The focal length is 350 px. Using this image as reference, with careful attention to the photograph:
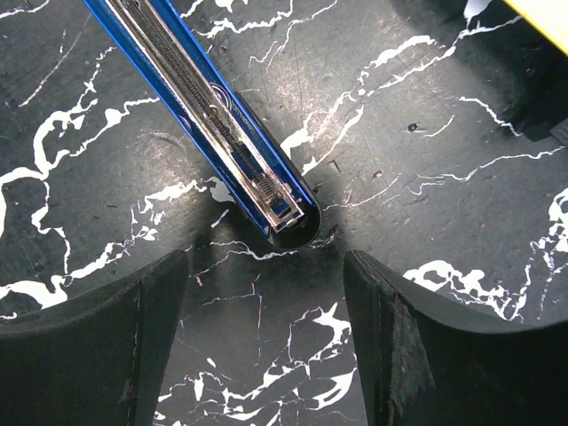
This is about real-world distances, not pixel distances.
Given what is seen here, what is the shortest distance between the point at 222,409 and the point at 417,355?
0.141 m

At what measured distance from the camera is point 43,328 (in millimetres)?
62

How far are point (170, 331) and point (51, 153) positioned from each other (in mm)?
96

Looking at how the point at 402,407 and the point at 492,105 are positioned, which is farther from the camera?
the point at 492,105

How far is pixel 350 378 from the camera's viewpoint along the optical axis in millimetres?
179

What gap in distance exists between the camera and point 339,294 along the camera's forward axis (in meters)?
0.169

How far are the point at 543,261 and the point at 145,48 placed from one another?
19.9cm

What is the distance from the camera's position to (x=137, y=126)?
15.1 cm

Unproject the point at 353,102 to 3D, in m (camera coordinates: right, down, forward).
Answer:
(0.030, -0.050, 0.152)

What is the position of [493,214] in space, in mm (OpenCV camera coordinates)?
(99, -1, 163)

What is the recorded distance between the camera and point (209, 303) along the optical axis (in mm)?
169

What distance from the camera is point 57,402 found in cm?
6.4

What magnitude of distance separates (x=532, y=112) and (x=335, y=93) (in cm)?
8.9

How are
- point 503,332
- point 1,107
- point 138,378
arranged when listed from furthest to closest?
point 1,107, point 138,378, point 503,332

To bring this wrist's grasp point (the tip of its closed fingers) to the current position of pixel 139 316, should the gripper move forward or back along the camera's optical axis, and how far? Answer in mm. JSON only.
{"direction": "back", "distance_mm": 52}

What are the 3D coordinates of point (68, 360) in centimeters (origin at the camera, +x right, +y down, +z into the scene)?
(-4.0, 2.7, 6.4)

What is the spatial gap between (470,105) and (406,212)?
0.055 metres

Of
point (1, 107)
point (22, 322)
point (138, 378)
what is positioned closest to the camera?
point (22, 322)

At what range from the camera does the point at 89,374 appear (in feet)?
0.233

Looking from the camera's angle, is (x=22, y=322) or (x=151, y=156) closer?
(x=22, y=322)

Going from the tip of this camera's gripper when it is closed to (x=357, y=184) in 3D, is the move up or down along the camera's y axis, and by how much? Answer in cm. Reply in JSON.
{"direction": "up", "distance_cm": 3.1}

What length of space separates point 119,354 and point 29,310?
0.384 ft

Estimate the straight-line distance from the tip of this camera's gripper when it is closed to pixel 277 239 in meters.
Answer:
0.015

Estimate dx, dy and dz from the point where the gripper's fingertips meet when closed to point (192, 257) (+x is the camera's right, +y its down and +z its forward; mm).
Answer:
(-35, 3, 14)

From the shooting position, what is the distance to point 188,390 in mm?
178

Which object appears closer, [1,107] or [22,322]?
[22,322]

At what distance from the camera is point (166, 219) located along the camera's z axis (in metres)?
0.160
